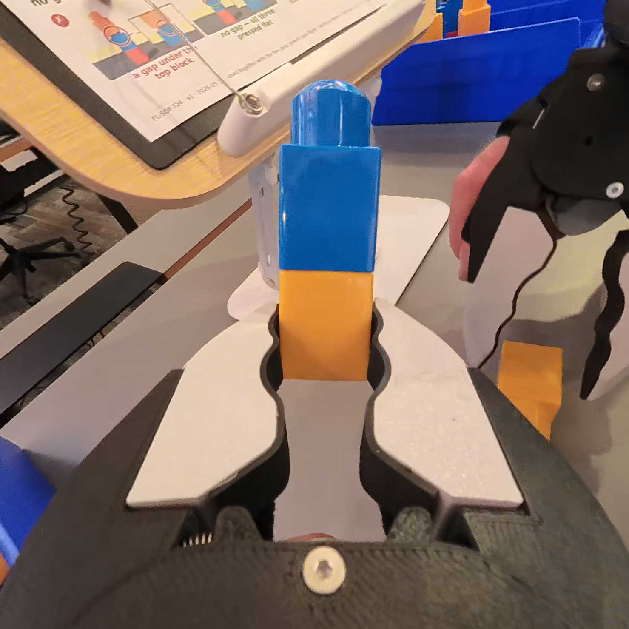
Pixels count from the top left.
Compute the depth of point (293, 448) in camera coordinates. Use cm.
23.5 cm
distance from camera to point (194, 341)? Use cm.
33.9 cm
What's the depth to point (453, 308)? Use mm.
279 mm
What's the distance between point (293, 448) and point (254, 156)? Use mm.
184 mm
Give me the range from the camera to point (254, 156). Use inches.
7.5 in
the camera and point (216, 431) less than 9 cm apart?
yes
